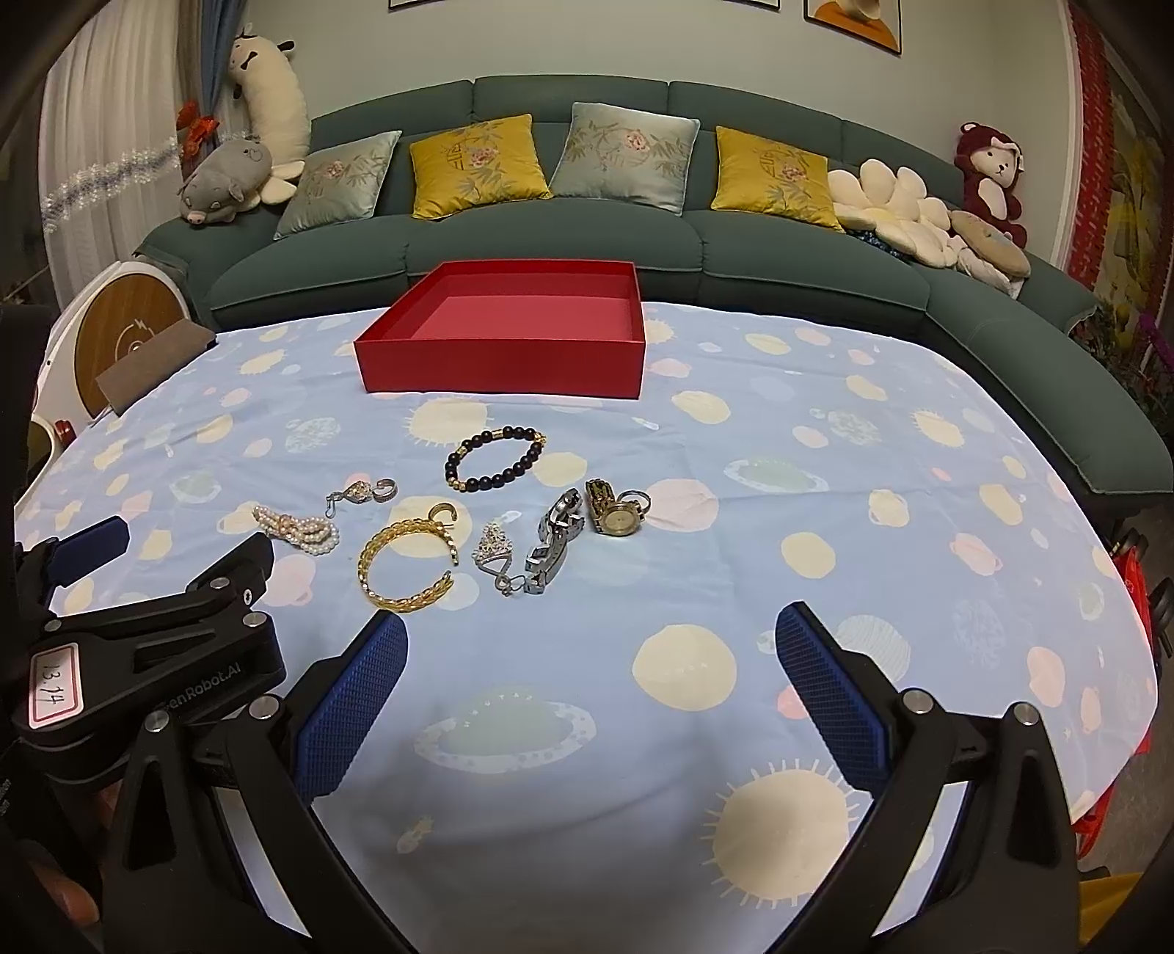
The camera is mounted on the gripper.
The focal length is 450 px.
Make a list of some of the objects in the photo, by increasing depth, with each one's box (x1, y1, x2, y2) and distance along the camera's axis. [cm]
gold wristwatch: [586, 478, 651, 536]; 24.4 cm
gold bracelet: [357, 502, 459, 613]; 24.9 cm
red box: [354, 260, 645, 398]; 46.1 cm
light green pillow: [274, 131, 401, 239]; 108.6 cm
yellow pillow: [711, 126, 843, 232]; 110.3 cm
light green pillow: [550, 103, 700, 215]; 111.3 cm
yellow pillow: [410, 114, 552, 219]; 111.4 cm

